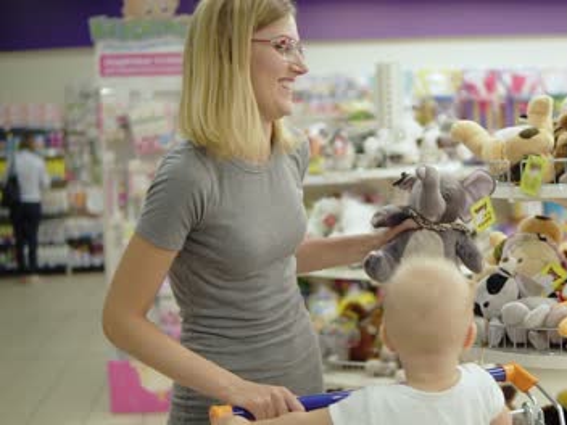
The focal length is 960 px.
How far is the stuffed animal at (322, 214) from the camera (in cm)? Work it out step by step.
Edges: (325, 197), (324, 237)
Physical size: about 20.2 cm
Apparent size = sqrt((325 - 324)^2 + (237 - 197)^2) = 40 px
Distance from the camera = focal length * physical size / apparent size = 960 * 20.2 / 40 = 484.8 cm
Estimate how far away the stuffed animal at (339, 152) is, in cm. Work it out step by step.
Edges: (339, 128), (339, 170)
Physical size: about 21.1 cm
Apparent size = 170 - 128 = 42 px
Distance from the camera = focal length * physical size / apparent size = 960 * 21.1 / 42 = 482.3 cm
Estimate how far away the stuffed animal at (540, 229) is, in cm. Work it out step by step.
Edges: (519, 223), (562, 237)
Physical size: about 13.8 cm
Apparent size = sqrt((562 - 519)^2 + (237 - 223)^2) = 45 px
Distance from the camera = focal length * physical size / apparent size = 960 * 13.8 / 45 = 294.4 cm
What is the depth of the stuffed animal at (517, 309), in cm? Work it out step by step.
Edges: (474, 301), (555, 301)
Physical size: about 21.1 cm
Apparent size = 555 - 474 = 81 px
Distance from the camera = focal length * physical size / apparent size = 960 * 21.1 / 81 = 250.1 cm
